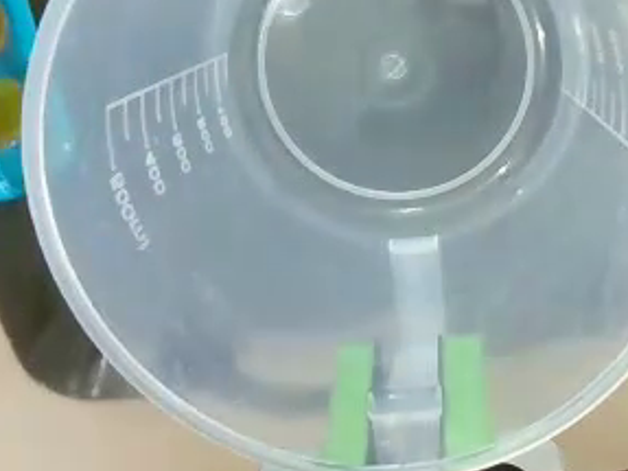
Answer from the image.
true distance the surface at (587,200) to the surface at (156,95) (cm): 8.0
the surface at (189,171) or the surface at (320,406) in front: surface at (320,406)
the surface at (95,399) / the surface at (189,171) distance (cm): 24.5
